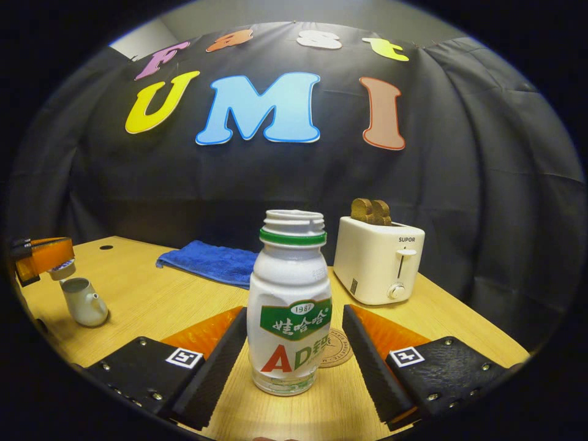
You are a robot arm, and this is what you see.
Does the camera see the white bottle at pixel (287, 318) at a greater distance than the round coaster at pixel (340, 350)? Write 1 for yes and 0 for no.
0

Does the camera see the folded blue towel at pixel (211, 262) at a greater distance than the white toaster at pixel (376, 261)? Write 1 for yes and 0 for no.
1

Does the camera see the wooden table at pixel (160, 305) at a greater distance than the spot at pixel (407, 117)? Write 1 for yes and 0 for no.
0

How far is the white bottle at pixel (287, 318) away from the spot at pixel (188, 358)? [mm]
60 mm.

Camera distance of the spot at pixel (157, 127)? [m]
0.470 m.

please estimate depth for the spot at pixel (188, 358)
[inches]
2.3 in.

